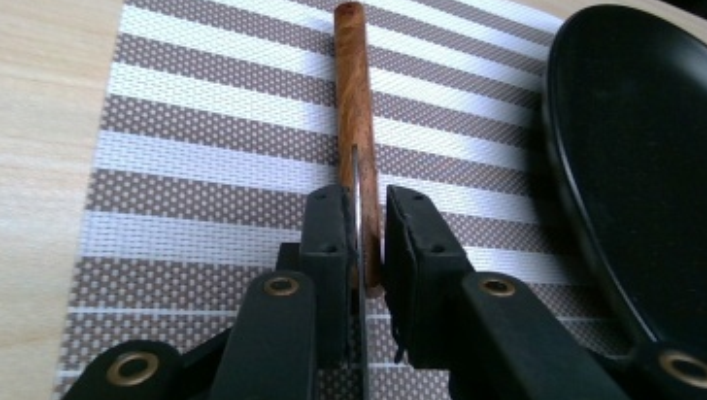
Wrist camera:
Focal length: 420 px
Of pixel (430, 70) and the pan at (657, 164), the more remote from the camera is the pan at (657, 164).
In camera coordinates, the wooden-handled knife at (352, 86) has a depth of 12.6 cm.
Of pixel (243, 6) and pixel (76, 74), the one with the larger depth is pixel (243, 6).
